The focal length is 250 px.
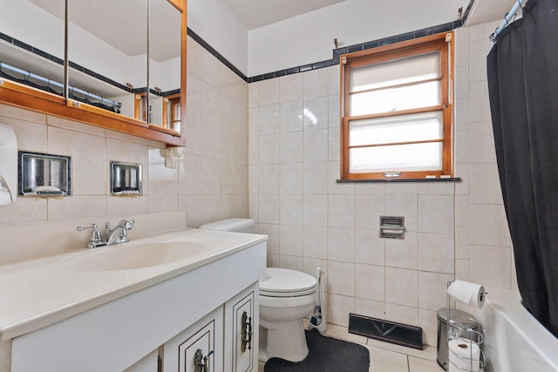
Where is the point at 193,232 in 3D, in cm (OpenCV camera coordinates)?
(-46, 25, 133)

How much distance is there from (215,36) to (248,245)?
61.7 inches

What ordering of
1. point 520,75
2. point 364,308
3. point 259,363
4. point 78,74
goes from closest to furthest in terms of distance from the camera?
point 78,74
point 520,75
point 259,363
point 364,308

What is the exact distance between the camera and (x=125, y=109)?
1.10 m

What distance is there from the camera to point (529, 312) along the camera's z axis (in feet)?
4.02

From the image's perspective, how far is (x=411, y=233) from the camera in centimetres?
171

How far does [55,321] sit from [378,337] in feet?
6.06

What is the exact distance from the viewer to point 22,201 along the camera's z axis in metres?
0.84

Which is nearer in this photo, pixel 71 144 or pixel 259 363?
pixel 71 144

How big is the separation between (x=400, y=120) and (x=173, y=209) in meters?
1.67

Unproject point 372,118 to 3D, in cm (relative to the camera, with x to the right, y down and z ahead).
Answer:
(71, -51, 189)

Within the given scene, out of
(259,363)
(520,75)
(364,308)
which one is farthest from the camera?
(364,308)

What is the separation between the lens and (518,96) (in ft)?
3.89

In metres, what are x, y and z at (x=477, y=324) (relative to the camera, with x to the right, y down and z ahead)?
(1.14, 0.79, 1.42)

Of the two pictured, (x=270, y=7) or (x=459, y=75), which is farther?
(x=270, y=7)

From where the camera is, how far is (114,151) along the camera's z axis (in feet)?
3.70

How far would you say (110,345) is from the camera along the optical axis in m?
0.56

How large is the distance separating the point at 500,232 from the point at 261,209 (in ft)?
5.38

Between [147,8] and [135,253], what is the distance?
1.17 metres

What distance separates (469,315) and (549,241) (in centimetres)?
76

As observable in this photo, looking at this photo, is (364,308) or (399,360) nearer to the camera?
(399,360)

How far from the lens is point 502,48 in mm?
1258

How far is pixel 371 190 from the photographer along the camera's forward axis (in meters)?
1.81
